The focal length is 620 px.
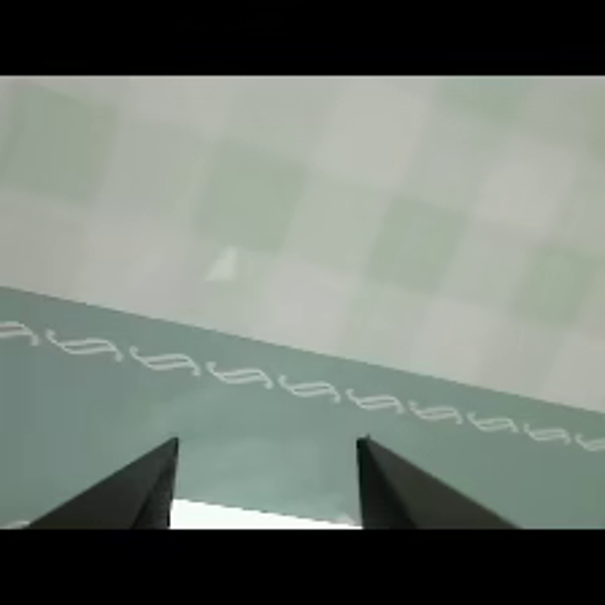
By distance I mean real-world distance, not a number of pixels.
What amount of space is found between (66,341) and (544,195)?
0.740 ft

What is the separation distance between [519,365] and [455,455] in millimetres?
58

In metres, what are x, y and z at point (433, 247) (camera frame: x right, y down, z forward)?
(0.079, -0.041, 0.285)

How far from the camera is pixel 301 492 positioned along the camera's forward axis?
321 mm

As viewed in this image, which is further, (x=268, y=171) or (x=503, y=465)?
(x=503, y=465)

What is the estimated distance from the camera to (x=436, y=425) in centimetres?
32.2

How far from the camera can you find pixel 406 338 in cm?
30.0

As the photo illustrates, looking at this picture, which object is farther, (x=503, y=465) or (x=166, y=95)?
(x=503, y=465)

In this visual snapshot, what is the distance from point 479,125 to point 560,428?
0.170m

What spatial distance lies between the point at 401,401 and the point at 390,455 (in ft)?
0.449

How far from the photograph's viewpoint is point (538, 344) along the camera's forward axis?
1.029ft

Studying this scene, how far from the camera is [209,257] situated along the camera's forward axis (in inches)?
10.54

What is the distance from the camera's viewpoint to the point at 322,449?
1.031ft

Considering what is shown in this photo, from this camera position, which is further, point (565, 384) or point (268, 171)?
point (565, 384)

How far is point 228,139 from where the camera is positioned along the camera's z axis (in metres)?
0.251

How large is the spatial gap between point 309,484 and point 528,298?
0.471ft

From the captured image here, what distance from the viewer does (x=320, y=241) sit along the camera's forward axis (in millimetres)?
274

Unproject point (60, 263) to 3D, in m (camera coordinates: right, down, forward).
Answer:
(-0.084, -0.031, 0.257)

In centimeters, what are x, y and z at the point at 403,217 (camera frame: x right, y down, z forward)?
(6.3, -5.3, 27.7)

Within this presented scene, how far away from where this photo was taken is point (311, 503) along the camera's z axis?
32.5cm

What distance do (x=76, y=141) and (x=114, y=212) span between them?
0.030m
